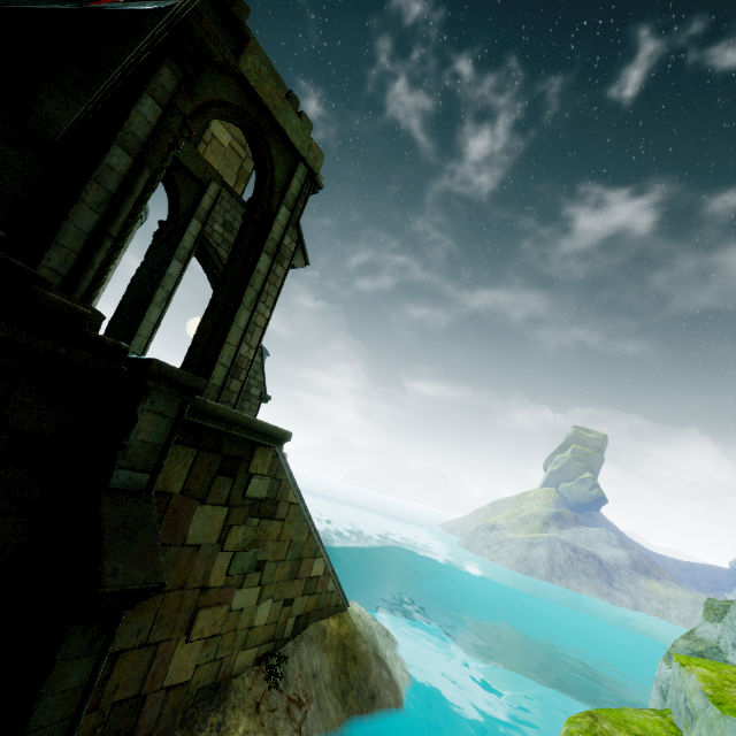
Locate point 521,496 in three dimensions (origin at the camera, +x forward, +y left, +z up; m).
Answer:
(69.81, -29.12, -24.33)

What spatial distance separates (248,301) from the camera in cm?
877

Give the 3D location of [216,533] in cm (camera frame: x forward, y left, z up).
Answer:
(595, 244, -267)

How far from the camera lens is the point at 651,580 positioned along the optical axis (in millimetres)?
39844

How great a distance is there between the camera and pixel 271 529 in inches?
276

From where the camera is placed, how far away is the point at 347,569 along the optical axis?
45.4m

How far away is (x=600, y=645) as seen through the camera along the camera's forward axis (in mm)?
29062

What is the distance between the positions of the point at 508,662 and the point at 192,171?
37.5m

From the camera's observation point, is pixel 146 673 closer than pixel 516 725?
Yes

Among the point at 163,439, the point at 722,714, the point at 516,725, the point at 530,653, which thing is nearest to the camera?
the point at 163,439

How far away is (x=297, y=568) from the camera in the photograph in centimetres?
773

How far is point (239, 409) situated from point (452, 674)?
11269 millimetres

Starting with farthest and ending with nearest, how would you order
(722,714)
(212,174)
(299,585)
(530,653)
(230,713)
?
(530,653), (212,174), (299,585), (230,713), (722,714)

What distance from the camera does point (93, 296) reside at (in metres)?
6.23

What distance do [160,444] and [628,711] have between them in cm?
805

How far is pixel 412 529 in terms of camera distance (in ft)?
244

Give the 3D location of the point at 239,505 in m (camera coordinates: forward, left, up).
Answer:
(6.30, 2.19, -2.35)

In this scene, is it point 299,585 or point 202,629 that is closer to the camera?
point 202,629

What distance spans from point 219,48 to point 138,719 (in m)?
11.4

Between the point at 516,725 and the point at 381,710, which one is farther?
the point at 516,725

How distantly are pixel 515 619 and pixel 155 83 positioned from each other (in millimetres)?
41509

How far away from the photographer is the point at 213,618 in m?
5.99

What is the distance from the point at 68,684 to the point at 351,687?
21.2ft
